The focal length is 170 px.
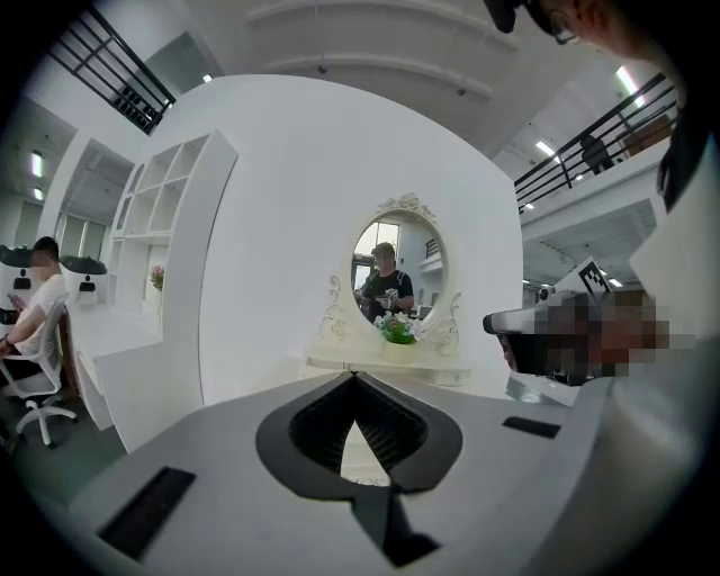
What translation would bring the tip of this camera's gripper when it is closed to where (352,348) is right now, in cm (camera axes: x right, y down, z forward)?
(-3.6, 21.6, 62.2)

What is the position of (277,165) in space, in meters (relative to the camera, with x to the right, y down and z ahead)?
(-0.475, -0.711, 0.803)

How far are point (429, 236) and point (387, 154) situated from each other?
0.525 m

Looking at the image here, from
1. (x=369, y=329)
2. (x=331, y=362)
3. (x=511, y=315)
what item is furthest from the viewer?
(x=369, y=329)

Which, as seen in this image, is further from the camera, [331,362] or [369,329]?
[369,329]

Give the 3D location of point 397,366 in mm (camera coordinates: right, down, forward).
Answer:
(153, 310, 625)

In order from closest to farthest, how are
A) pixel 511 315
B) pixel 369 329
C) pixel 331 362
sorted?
pixel 511 315, pixel 331 362, pixel 369 329

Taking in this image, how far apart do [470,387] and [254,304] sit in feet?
3.916

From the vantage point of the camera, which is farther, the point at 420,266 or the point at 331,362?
the point at 420,266

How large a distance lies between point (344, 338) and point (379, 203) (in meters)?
0.662

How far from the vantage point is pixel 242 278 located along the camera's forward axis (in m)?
0.769

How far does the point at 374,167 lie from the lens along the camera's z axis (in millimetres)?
791

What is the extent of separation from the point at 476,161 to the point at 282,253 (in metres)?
1.347

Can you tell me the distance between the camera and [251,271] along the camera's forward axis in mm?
769

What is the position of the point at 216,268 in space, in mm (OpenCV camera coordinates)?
(-791, -110, 776)

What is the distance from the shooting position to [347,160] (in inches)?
31.27

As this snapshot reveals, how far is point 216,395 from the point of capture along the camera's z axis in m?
0.730

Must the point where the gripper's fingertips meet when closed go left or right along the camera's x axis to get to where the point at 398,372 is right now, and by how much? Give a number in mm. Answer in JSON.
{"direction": "right", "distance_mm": 154}

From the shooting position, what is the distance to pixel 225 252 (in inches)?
30.71

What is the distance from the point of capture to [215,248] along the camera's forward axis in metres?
0.782

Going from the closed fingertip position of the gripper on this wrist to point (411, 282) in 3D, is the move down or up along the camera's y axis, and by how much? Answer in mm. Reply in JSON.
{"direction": "up", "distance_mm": 77}

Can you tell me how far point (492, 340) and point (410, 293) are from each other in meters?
0.568

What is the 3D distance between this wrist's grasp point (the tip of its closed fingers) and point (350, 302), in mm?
628

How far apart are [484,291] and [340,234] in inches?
31.67

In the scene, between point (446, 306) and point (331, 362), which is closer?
point (331, 362)

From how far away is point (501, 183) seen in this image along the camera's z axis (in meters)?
0.856

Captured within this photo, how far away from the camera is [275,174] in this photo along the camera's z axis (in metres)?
0.800
